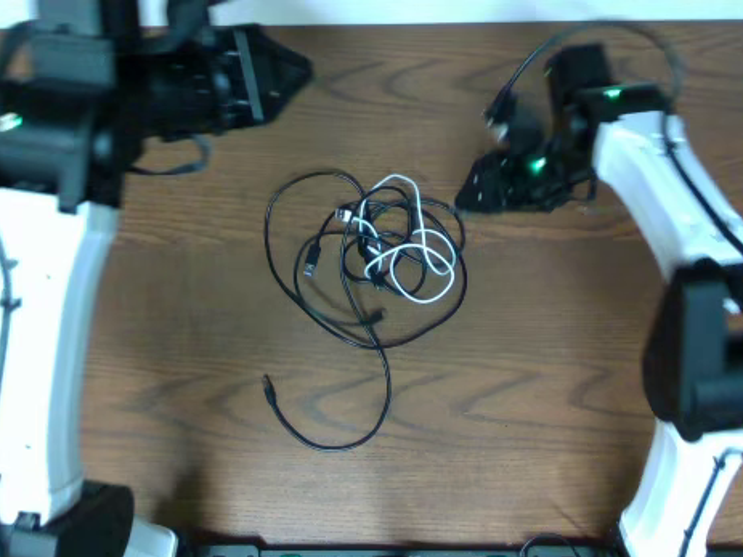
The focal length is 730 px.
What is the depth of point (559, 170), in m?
0.752
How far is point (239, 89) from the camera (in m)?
0.497
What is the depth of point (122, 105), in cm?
41.5
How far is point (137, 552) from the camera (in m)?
0.607
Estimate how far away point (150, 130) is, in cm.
47.6
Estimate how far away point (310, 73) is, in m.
0.581
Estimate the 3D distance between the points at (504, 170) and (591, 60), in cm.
14.0
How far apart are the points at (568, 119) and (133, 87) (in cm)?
39.6
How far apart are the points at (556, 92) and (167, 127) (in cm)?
44.0
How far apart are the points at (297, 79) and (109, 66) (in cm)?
18.6
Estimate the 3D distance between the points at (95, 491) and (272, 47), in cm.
33.4
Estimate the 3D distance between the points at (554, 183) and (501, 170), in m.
0.059
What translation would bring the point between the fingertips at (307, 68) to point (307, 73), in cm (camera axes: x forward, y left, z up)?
-0.8, 0.0, -0.6
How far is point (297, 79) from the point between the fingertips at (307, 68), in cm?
2.3
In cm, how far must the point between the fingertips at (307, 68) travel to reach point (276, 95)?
5.1
